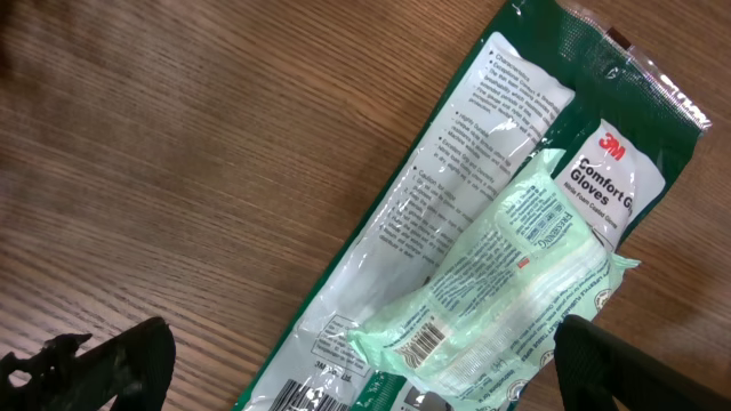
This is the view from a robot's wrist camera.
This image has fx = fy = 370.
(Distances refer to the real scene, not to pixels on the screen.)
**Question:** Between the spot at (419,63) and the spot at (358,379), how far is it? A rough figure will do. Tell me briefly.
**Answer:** Somewhere around 163 mm.

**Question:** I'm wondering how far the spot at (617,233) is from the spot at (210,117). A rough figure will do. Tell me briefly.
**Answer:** The distance is about 219 mm.

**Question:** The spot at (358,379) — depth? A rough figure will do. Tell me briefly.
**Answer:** It's about 185 mm away.

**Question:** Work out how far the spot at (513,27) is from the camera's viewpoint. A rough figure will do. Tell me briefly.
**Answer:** The camera is 185 mm from the spot at (513,27).

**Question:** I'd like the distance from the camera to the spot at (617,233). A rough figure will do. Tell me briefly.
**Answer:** 198 mm or so.

